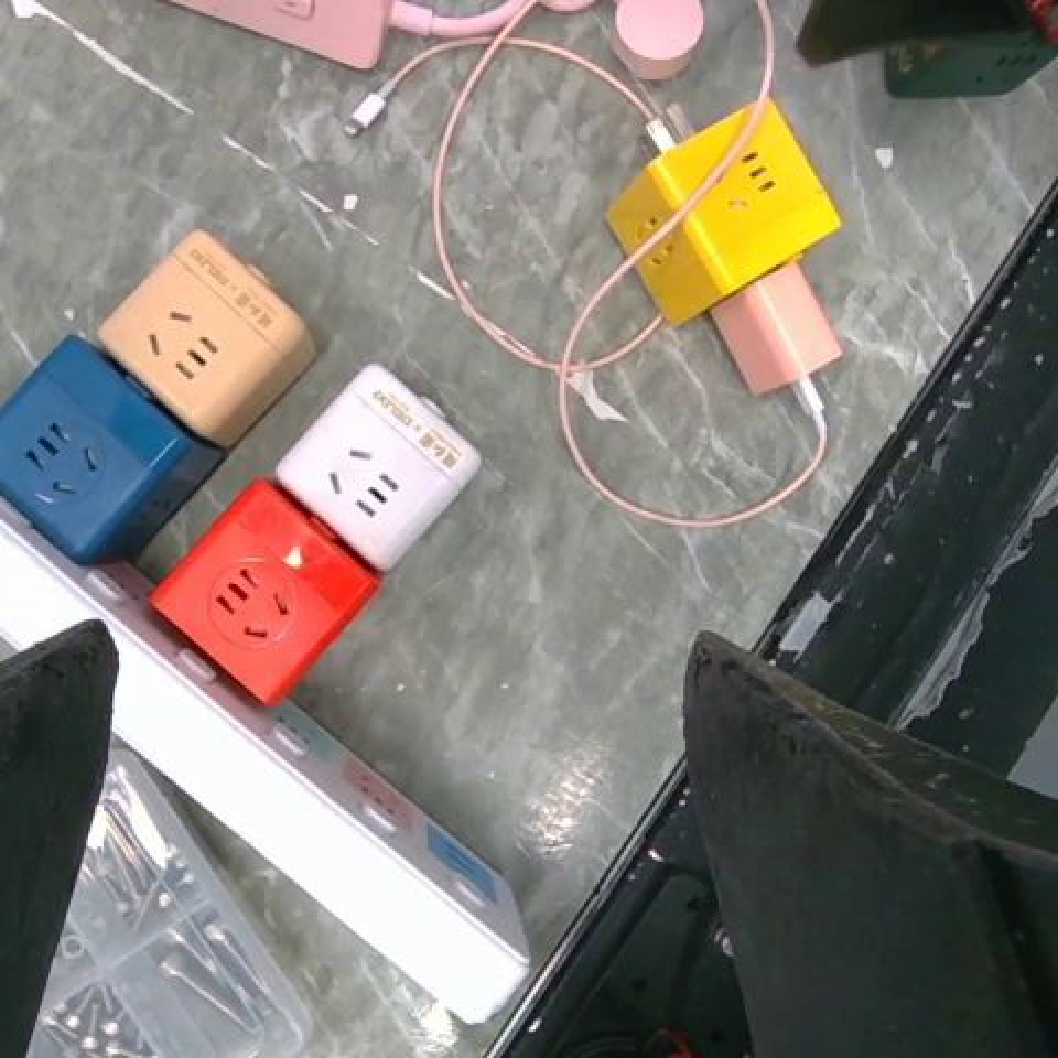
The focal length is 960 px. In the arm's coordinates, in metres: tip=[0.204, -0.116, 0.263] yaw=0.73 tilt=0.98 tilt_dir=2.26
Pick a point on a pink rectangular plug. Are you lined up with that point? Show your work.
Pink rectangular plug: pixel (774, 325)
Going straight down, the gripper lands at: (385, 629)
Error right in the picture ≈ 0.149 m
Error up in the picture ≈ 0.120 m
Picture right, in the arm's axes = (cos(yaw), sin(yaw)) = (cos(0.73), sin(0.73)) = (0.745, 0.667)
Picture up, in the arm's axes = (-sin(yaw), cos(yaw)) = (-0.667, 0.745)
Move = error right · picture right + error up · picture up = 0.149 · (0.745, 0.667) + 0.120 · (-0.667, 0.745) = (0.031, 0.189) m
New position = tip + move = (0.204, -0.116) + (0.031, 0.189) = (0.235, 0.073) m
Distance to move = √(0.031² + 0.189²) = 0.192 m
Lined up (within 0.02 m)? 0.192 ≥ 0.02, so no
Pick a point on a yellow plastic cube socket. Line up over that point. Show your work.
Yellow plastic cube socket: pixel (761, 214)
Going straight down, the gripper lands at: (385, 629)
Error right in the picture ≈ 0.139 m
Error up in the picture ≈ 0.159 m
Picture right, in the arm's axes = (cos(yaw), sin(yaw)) = (cos(0.73), sin(0.73)) = (0.745, 0.667)
Picture up, in the arm's axes = (-sin(yaw), cos(yaw)) = (-0.667, 0.745)
Move = error right · picture right + error up · picture up = 0.139 · (0.745, 0.667) + 0.159 · (-0.667, 0.745) = (-0.002, 0.211) m
New position = tip + move = (0.204, -0.116) + (-0.002, 0.211) = (0.202, 0.095) m
Distance to move = √((-0.002)² + 0.211²) = 0.211 m
Lined up before the move (within 0.02 m)? 0.211 ≥ 0.02, so no
